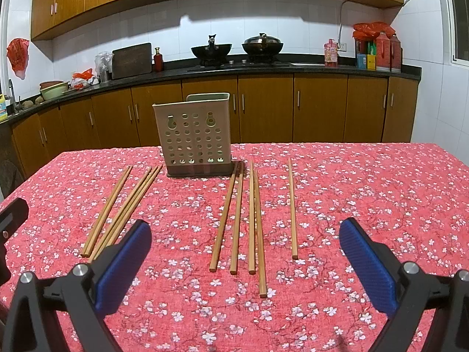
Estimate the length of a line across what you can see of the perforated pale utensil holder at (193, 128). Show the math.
Actual span ~ 12.9 cm
Edges: (159, 137), (230, 133)
Span in pixels = sqrt((230 - 159)**2 + (137 - 133)**2) = 71 px
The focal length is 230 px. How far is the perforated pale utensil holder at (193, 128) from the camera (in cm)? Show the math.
Depth = focal length * actual span / span in pixels = 230 * 12.9 / 71 = 41.8 cm
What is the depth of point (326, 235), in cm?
26.8
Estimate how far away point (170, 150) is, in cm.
40.0
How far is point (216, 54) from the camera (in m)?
1.522
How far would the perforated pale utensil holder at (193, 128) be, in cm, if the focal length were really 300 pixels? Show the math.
Depth = focal length * actual span / span in pixels = 300 * 12.9 / 71 = 54.5 cm
